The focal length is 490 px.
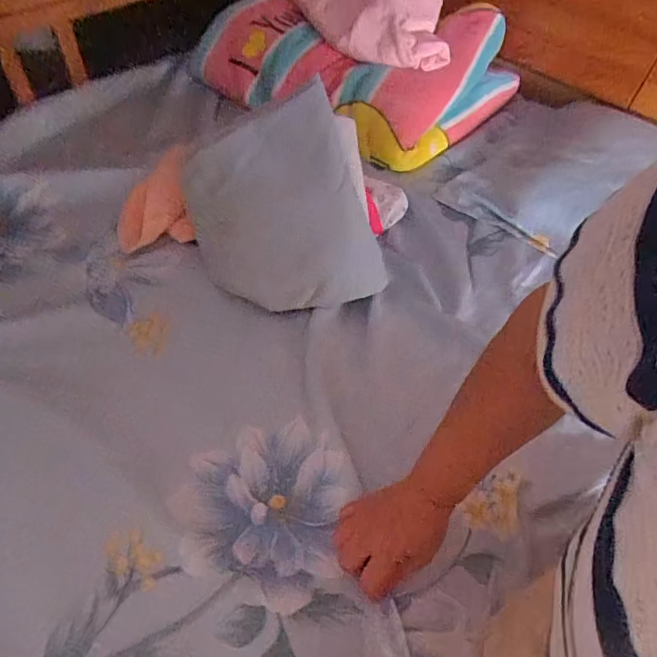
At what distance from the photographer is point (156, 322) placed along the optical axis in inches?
26.48

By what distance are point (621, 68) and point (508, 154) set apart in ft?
0.882

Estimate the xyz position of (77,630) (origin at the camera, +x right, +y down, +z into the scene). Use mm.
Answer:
(-235, 283, 457)

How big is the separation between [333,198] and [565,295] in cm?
47.0

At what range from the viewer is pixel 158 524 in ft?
1.671

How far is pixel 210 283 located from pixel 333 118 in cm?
28.8

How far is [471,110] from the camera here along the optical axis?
93.3 cm

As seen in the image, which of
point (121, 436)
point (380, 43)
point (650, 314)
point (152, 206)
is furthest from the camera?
point (380, 43)

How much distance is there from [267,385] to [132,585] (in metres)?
0.257

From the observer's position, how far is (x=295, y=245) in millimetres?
676

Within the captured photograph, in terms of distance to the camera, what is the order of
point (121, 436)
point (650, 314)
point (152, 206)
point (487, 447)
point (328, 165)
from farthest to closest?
point (152, 206) → point (328, 165) → point (121, 436) → point (487, 447) → point (650, 314)

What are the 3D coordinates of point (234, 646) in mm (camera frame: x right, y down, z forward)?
(-87, 296, 453)

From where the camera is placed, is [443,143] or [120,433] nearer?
[120,433]

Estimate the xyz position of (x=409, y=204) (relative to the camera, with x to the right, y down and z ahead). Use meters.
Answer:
(0.131, -0.201, 0.790)

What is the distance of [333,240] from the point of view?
67.7cm

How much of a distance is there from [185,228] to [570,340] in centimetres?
61.4

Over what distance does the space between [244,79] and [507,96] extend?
0.517 metres

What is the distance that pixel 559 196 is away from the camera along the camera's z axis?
82.5cm

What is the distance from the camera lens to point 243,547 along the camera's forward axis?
504mm

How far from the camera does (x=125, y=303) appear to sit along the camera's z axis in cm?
68.4

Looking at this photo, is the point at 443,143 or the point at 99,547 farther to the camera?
the point at 443,143

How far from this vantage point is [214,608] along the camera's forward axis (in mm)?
467
